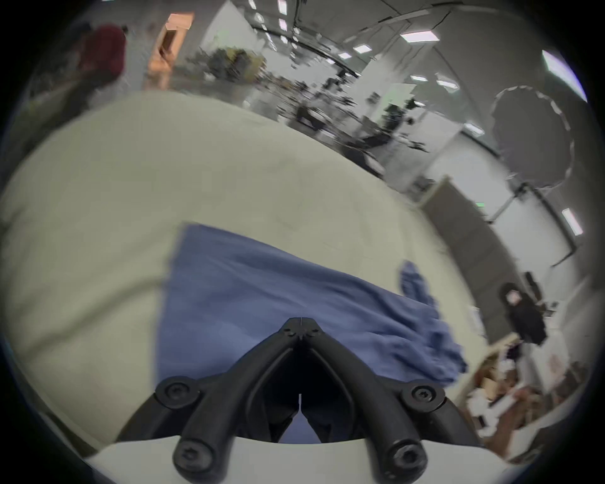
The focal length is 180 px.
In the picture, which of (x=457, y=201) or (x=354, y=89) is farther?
(x=354, y=89)

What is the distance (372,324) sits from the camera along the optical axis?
0.236 meters

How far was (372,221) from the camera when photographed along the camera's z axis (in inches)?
20.38

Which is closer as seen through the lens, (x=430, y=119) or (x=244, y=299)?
(x=244, y=299)

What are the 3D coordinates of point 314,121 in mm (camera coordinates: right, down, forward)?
(249, -2556, 3217)

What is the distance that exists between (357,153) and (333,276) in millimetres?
2511

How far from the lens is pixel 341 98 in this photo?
2.887 m

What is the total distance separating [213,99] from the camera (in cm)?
64.1

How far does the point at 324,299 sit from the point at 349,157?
2.565 meters

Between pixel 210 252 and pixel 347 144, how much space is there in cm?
280.4

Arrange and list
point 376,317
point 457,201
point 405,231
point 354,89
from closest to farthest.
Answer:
point 376,317 < point 405,231 < point 457,201 < point 354,89

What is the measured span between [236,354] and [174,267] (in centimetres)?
11.5

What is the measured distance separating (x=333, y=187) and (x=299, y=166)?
123 mm

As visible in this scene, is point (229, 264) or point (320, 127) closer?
point (229, 264)

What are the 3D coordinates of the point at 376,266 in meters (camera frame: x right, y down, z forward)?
(0.162, 0.052, 0.369)

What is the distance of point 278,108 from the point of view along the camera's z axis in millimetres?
3294

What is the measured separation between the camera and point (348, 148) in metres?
2.333

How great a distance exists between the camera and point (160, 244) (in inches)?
6.69

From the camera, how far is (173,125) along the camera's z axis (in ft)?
1.107

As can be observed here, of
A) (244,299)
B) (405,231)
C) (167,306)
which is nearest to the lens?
(167,306)

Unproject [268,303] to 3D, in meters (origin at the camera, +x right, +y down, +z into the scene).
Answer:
(-0.040, 0.070, 0.198)

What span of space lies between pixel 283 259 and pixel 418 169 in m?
3.124

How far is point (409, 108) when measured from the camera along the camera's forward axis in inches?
71.10
